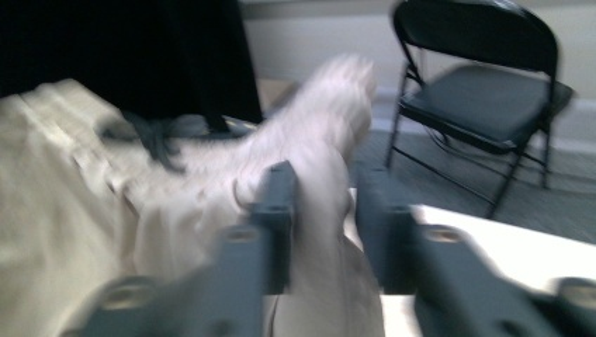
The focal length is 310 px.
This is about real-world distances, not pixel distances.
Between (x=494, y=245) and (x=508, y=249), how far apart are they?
13mm

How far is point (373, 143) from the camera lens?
5.152ft

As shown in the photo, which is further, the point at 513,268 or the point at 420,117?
the point at 420,117

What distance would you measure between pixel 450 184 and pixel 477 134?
0.430m

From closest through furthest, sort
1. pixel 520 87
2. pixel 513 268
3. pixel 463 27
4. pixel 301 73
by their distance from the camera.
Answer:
pixel 513 268
pixel 463 27
pixel 520 87
pixel 301 73

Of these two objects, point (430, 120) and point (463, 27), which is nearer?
point (463, 27)

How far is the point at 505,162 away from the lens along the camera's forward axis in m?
1.300

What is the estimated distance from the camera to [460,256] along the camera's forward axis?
61 mm

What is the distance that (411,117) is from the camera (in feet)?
3.428

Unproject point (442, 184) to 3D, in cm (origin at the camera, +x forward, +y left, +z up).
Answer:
(126.1, -59.8, -6.9)

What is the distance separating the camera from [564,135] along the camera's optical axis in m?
1.313

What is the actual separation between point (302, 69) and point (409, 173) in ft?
2.748

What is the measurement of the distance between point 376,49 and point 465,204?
2.619 ft

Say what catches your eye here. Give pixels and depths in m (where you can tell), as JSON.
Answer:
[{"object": "shorts", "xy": [72, 197]}, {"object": "chair", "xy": [484, 98], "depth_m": 0.970}]

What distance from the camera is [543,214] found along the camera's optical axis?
1101mm

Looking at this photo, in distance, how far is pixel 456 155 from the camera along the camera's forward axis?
1388 millimetres

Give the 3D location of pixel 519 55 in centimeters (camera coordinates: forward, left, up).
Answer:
(68.2, -50.0, 25.4)

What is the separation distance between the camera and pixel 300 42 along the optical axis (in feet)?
5.335
